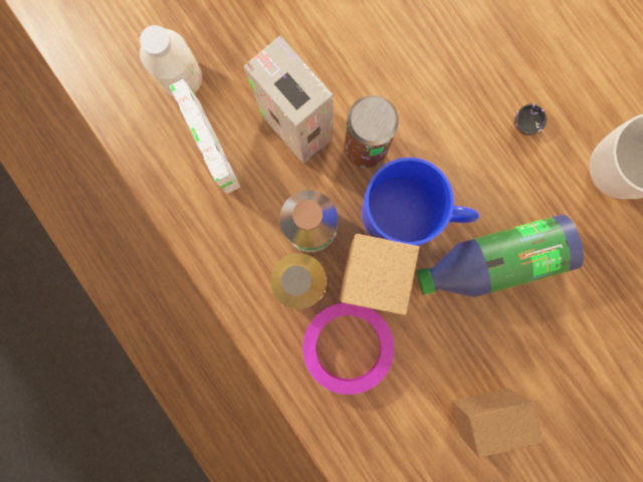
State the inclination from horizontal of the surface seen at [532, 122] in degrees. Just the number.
0
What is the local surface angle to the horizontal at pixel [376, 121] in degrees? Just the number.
0
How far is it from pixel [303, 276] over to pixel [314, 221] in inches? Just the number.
2.2
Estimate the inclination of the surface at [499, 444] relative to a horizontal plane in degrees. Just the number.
0
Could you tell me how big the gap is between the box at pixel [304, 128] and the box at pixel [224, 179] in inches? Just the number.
2.4
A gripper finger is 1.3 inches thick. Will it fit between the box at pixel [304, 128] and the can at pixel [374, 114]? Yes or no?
no
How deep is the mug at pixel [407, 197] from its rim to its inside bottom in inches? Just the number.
4.1
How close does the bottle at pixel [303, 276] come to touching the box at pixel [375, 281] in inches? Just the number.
0.7
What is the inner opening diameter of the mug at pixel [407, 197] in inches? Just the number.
3.4
